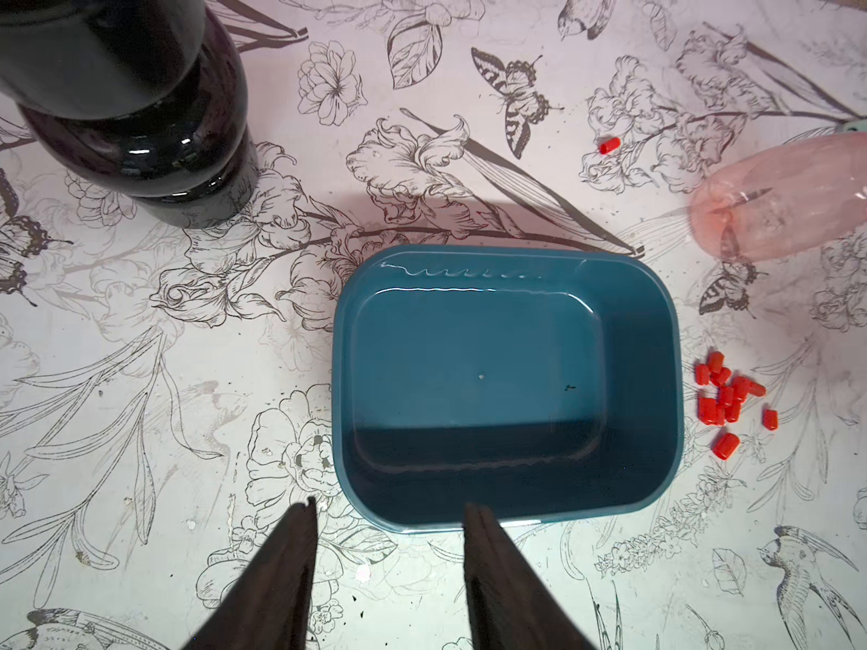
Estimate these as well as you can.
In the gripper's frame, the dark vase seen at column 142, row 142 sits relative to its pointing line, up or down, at 8.0 cm up.
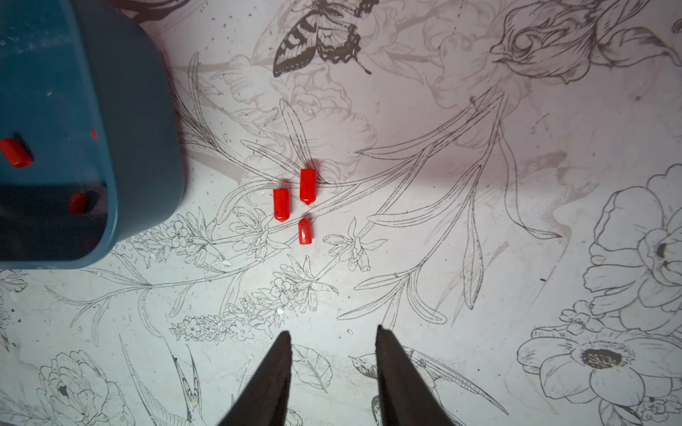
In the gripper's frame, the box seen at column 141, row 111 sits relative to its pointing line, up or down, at 7.2 cm up.
